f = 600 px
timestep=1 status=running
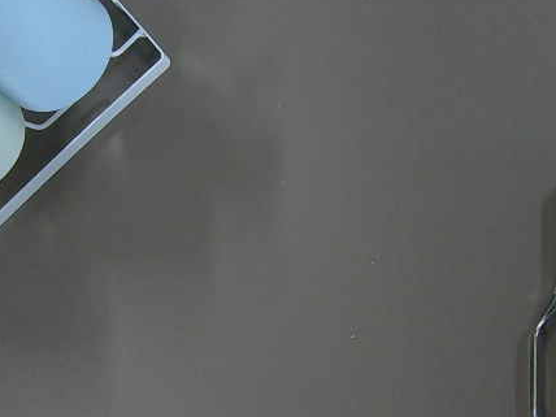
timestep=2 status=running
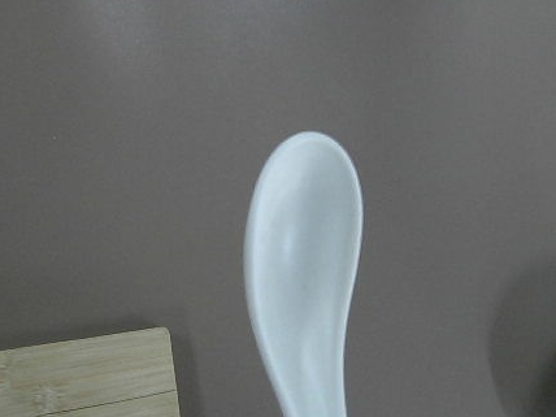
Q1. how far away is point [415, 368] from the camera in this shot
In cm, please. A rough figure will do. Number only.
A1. 38

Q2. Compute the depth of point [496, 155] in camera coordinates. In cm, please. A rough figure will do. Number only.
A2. 44

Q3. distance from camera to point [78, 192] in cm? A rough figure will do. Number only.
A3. 34

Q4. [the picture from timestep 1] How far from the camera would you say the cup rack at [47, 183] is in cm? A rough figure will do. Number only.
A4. 44

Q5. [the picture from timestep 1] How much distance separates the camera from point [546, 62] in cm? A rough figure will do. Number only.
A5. 39

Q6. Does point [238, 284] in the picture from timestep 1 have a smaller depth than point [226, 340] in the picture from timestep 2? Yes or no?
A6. no

